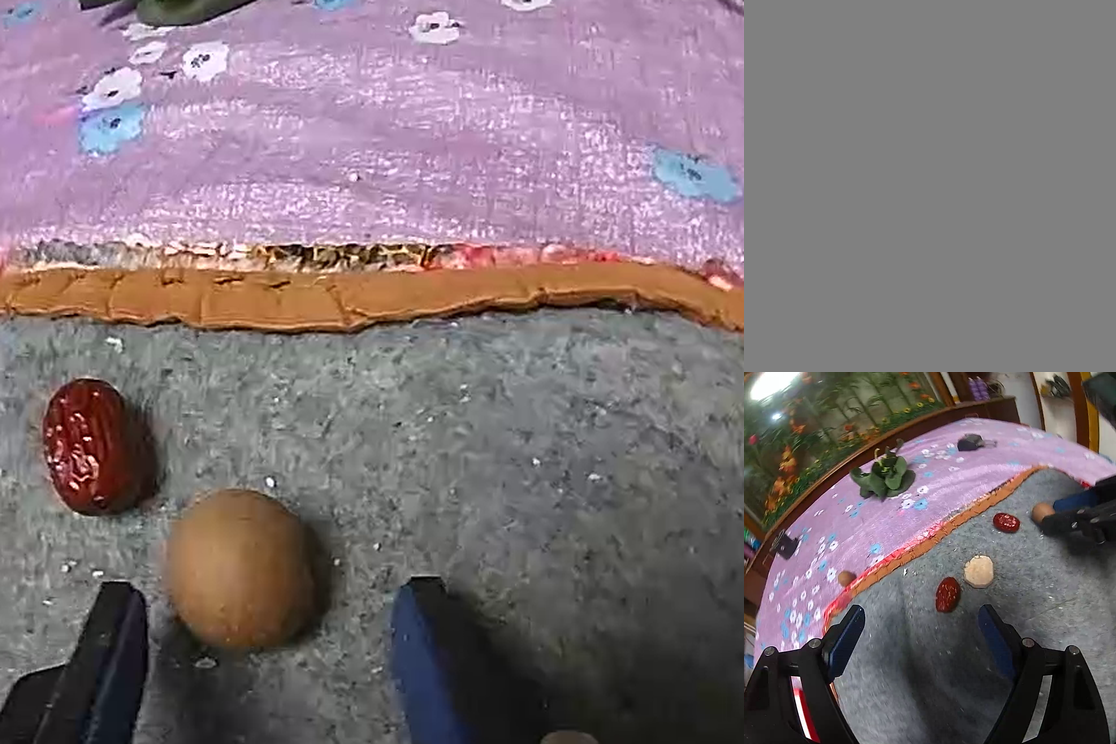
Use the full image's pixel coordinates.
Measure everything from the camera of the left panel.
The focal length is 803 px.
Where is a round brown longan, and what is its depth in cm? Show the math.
Position in the image: (242, 569)
Edge pixels: (246, 488), (246, 653)
Size in the image = 653 - 488 = 165 px
Physical size ≈ 2.6 cm
Depth = focal length × physical size / size in the image = 803 × 2.6 / 165 = 12.7 cm
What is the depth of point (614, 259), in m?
0.143
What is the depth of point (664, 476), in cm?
12.1
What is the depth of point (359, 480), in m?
0.141
